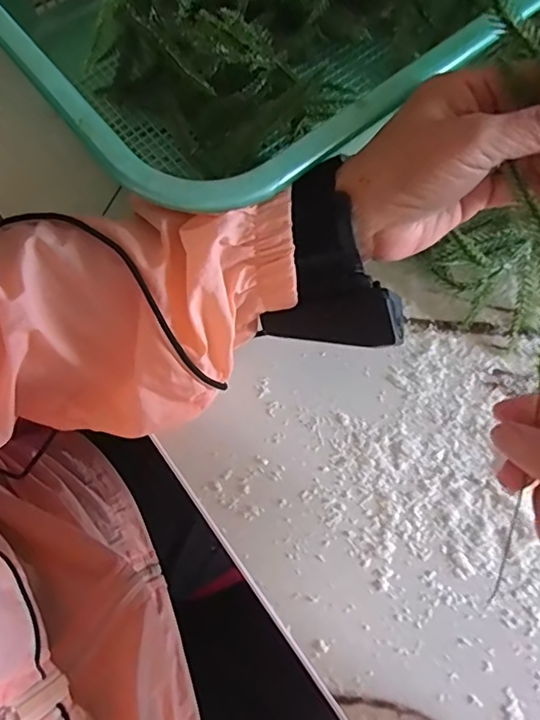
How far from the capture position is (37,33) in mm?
381

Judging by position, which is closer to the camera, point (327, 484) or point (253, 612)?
point (327, 484)

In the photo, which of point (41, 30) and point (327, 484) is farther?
point (41, 30)

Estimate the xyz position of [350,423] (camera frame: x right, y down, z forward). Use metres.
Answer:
(0.044, 0.035, 0.334)

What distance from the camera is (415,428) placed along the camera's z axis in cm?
33.8

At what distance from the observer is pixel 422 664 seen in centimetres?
30.5

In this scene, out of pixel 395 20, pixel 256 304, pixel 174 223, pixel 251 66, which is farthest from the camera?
pixel 395 20

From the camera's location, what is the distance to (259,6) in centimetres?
35.1

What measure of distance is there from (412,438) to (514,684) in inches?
4.85

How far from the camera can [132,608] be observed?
14.67 inches

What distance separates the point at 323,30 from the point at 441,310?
0.21 m

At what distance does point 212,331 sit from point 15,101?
26.0 cm

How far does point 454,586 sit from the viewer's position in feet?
1.04

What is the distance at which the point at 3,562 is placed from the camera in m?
0.29

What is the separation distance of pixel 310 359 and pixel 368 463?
67mm

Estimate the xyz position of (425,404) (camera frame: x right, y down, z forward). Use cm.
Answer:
(8.8, 2.4, 34.4)

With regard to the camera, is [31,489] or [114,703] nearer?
[114,703]

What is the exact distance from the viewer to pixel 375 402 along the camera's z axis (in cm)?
34.0

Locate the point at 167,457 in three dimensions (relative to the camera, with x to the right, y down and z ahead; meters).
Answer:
(-0.060, 0.054, 0.309)

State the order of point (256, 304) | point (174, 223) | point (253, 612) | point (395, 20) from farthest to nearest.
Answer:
point (253, 612)
point (395, 20)
point (256, 304)
point (174, 223)

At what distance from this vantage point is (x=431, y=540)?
12.69 inches

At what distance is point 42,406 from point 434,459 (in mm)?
232

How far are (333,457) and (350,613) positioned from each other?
0.08m
